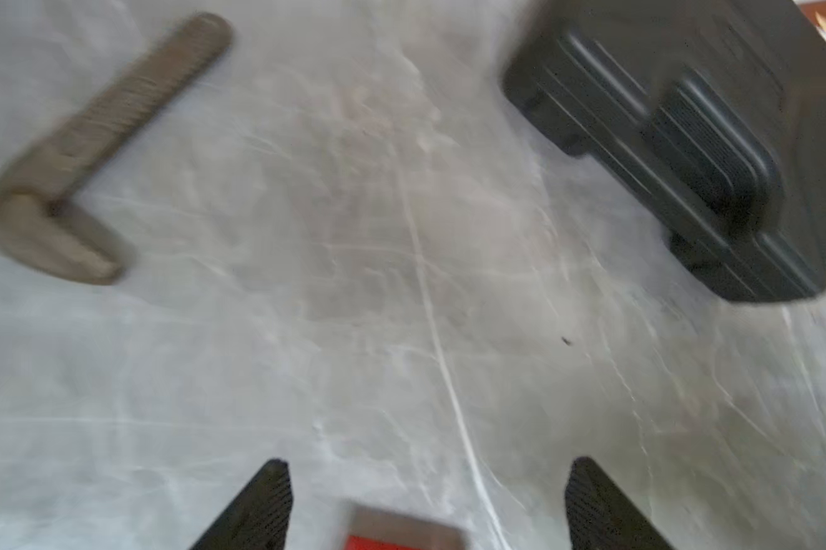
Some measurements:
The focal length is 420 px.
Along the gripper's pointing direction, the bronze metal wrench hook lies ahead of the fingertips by eight centimetres.
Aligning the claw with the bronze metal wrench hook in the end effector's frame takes fourteen centimetres to the left and three centimetres up.
